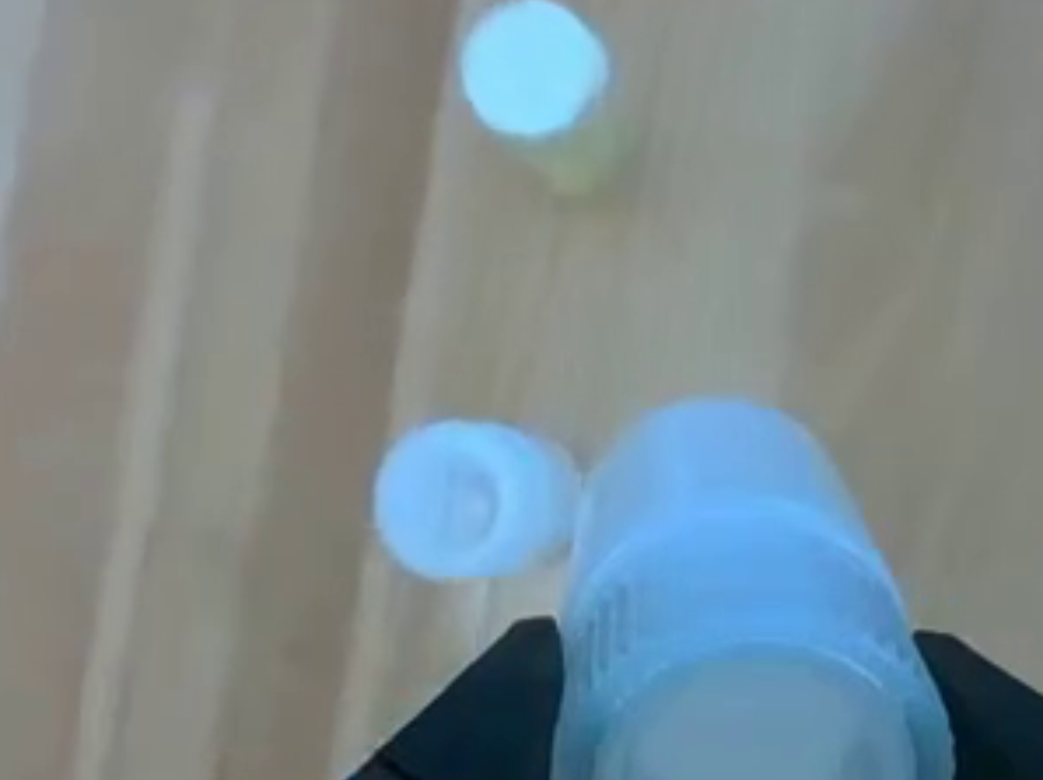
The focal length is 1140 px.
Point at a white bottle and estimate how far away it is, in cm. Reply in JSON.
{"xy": [754, 736], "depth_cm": 8.6}
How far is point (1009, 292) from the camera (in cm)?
27.1
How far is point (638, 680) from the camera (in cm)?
8.5
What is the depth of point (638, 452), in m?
0.13
